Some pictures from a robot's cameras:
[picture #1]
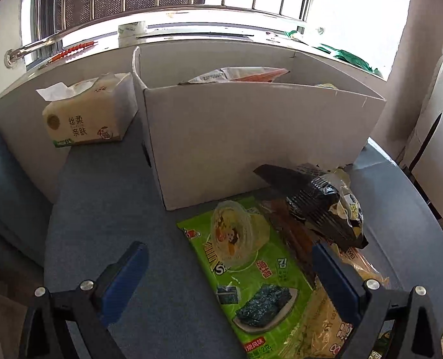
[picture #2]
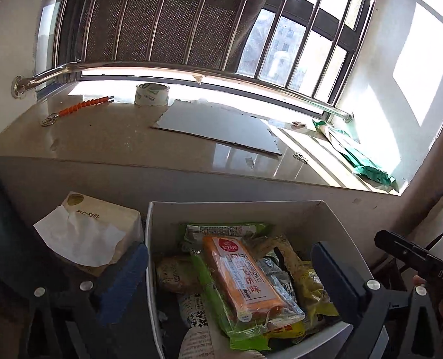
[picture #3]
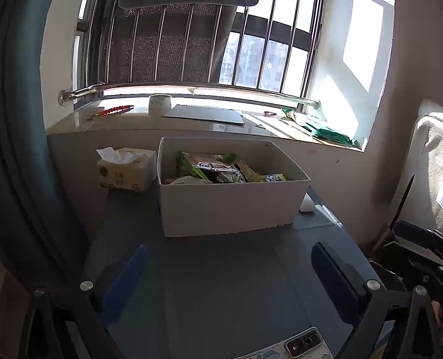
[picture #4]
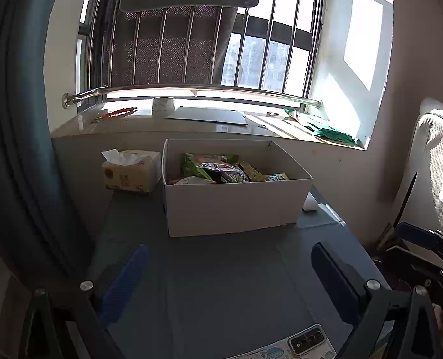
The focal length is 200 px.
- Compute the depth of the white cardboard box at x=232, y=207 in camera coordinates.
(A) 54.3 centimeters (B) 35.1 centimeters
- (B)
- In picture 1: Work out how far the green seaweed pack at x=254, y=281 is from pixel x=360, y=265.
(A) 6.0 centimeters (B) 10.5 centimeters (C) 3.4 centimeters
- (B)
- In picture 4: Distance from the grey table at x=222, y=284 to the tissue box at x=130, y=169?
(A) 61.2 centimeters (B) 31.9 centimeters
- (B)
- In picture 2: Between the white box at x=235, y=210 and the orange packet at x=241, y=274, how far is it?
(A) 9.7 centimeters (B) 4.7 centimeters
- (A)
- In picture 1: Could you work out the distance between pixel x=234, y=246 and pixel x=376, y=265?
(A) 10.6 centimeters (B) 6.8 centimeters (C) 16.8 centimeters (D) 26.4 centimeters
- (C)
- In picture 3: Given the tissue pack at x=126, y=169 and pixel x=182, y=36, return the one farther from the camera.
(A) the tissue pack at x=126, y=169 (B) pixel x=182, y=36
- (B)
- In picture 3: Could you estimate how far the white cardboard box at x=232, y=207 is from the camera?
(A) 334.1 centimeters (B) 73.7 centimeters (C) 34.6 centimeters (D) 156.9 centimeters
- (C)
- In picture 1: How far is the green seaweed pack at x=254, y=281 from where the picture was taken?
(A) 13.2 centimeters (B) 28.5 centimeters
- (A)
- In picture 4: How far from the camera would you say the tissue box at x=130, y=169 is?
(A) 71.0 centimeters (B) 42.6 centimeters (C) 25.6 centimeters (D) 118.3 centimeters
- (B)
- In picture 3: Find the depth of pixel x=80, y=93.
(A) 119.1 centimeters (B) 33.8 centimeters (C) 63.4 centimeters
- (C)
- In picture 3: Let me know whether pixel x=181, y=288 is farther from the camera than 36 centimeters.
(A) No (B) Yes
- (A)
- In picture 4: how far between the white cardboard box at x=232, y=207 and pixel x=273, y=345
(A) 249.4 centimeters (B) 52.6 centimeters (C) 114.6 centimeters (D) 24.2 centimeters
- (D)
